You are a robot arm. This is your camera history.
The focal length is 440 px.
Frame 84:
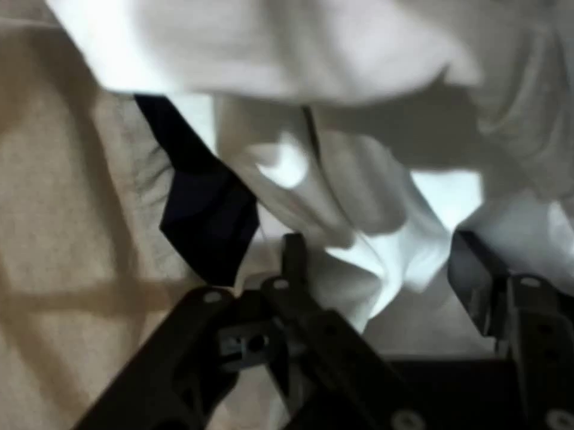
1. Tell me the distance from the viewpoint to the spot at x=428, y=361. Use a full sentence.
The distance between the lens and the spot at x=428, y=361 is 0.095 metres.
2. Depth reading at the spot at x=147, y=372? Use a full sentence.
The depth of the spot at x=147, y=372 is 0.090 metres.
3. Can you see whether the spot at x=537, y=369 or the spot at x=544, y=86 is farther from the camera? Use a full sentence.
Between the spot at x=537, y=369 and the spot at x=544, y=86, the more distant from the lens is the spot at x=544, y=86.
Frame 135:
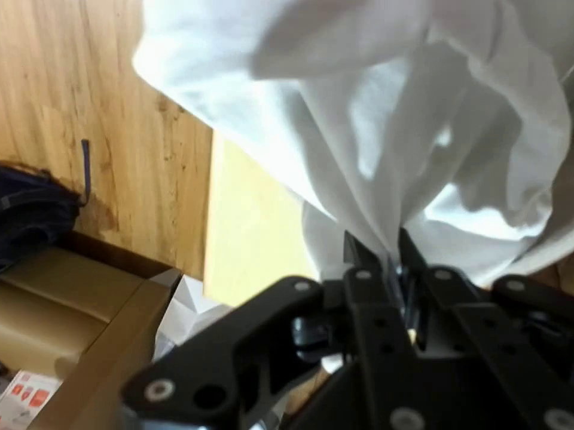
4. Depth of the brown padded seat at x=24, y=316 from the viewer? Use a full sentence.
In camera coordinates, the brown padded seat at x=24, y=316 has a depth of 1.357 metres.
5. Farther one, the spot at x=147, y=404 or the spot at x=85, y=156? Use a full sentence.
From the camera's viewpoint, the farther of the spot at x=147, y=404 and the spot at x=85, y=156 is the spot at x=85, y=156.
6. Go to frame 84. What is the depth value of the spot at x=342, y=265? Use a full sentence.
The spot at x=342, y=265 lies at roughly 0.152 metres from the camera.
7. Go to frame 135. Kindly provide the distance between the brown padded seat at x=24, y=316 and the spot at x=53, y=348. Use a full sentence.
The actual distance between the brown padded seat at x=24, y=316 and the spot at x=53, y=348 is close to 0.150 metres.
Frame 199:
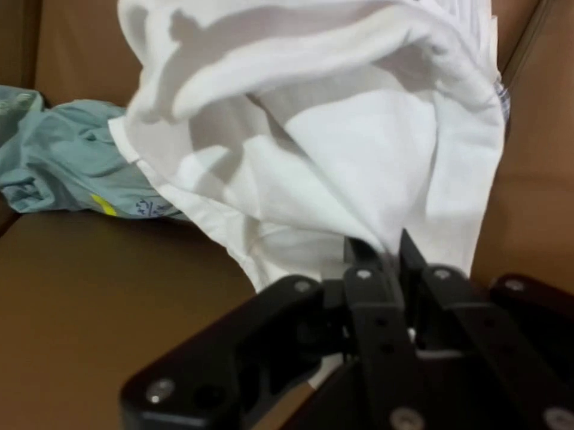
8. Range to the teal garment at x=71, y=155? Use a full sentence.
The camera is separated from the teal garment at x=71, y=155 by 0.541 metres.
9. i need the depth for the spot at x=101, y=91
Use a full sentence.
The z-distance from the camera to the spot at x=101, y=91 is 0.533 metres.
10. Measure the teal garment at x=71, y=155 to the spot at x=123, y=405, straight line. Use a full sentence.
From the teal garment at x=71, y=155 to the spot at x=123, y=405 it is 0.527 metres.
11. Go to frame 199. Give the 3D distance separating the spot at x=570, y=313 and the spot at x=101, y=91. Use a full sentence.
A string stretched from the spot at x=570, y=313 to the spot at x=101, y=91 would measure 0.545 metres.
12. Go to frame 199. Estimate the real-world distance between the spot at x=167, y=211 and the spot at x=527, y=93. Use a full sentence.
The actual distance between the spot at x=167, y=211 and the spot at x=527, y=93 is close to 0.506 metres.
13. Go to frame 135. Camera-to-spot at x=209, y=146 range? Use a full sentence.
The spot at x=209, y=146 appears at a camera distance of 1.294 metres.
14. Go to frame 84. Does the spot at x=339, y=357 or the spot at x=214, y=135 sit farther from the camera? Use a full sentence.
Between the spot at x=339, y=357 and the spot at x=214, y=135, the one lying at greater depth is the spot at x=214, y=135.
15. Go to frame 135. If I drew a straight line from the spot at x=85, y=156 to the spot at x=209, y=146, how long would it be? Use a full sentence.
From the spot at x=85, y=156 to the spot at x=209, y=146 it is 0.478 metres.
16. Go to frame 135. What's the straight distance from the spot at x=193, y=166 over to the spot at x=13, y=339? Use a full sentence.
The straight-line distance between the spot at x=193, y=166 and the spot at x=13, y=339 is 0.736 metres.
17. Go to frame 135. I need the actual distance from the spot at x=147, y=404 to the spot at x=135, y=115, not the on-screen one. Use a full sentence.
A string stretched from the spot at x=147, y=404 to the spot at x=135, y=115 would measure 1.344 metres.
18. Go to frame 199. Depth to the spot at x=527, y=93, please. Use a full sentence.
Along the camera's viewing axis, the spot at x=527, y=93 is 0.581 metres out.
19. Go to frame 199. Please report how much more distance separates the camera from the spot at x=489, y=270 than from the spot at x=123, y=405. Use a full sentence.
The front-to-back separation from the spot at x=123, y=405 back to the spot at x=489, y=270 is 0.618 metres.
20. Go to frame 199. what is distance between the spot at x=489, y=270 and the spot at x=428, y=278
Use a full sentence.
In the real scene, the spot at x=489, y=270 and the spot at x=428, y=278 are separated by 0.641 metres, point to point.
